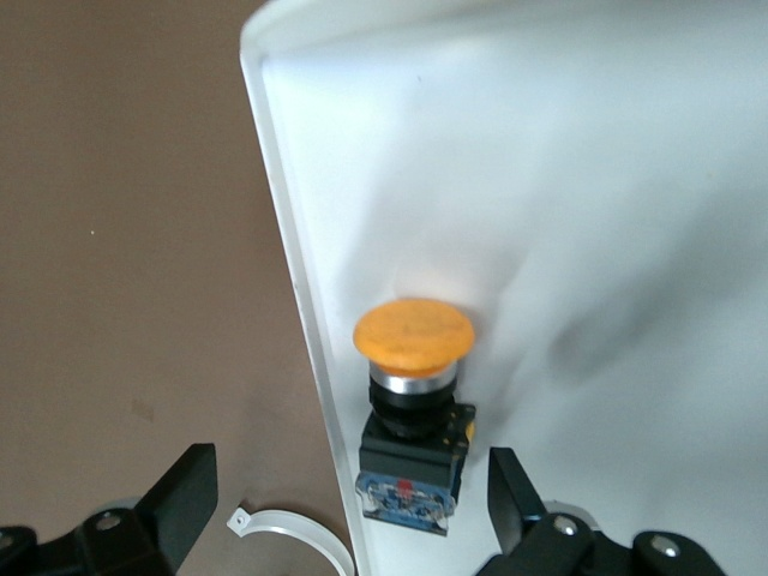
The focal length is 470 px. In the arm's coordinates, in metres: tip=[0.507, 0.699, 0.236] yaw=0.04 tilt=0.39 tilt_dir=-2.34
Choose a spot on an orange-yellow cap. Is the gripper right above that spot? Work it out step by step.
Orange-yellow cap: pixel (414, 336)
Where the gripper would land: (360, 451)
Offset right in the picture ≈ 0.018 m
Offset up in the picture ≈ 0.044 m
Picture right, in the arm's axes = (cos(yaw), sin(yaw)) = (cos(0.04), sin(0.04)) = (0.999, 0.040)
Picture up, in the arm's axes = (-sin(yaw), cos(yaw)) = (-0.040, 0.999)
Move = offset right × picture right + offset up × picture up = 0.018 × (0.999, 0.040) + 0.044 × (-0.040, 0.999) = (0.016, 0.045) m
Target = tip + move = (0.507, 0.699) + (0.016, 0.045) = (0.523, 0.744) m
Distance to move = √(0.016² + 0.045²) = 0.048 m
Lined up (within 0.02 m)? 0.048 ≥ 0.02, so no
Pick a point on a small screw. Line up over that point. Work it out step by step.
Small screw: pixel (663, 545)
Where the gripper would land: (360, 451)
Offset right in the picture ≈ 0.082 m
Offset up in the picture ≈ 0.031 m, after correcting for the viewing angle (in raw pixels, the point is below the landing spot)
Picture right, in the arm's axes = (cos(yaw), sin(yaw)) = (cos(0.04), sin(0.04)) = (0.999, 0.040)
Picture up, in the arm's axes = (-sin(yaw), cos(yaw)) = (-0.040, 0.999)
Move = offset right × picture right + offset up × picture up = 0.082 × (0.999, 0.040) + 0.031 × (-0.040, 0.999) = (0.081, 0.034) m
Target = tip + move = (0.507, 0.699) + (0.081, 0.034) = (0.588, 0.733) m
Distance to move = √(0.081² + 0.034²) = 0.088 m
Lined up already (within 0.02 m)? 0.088 ≥ 0.02, so no
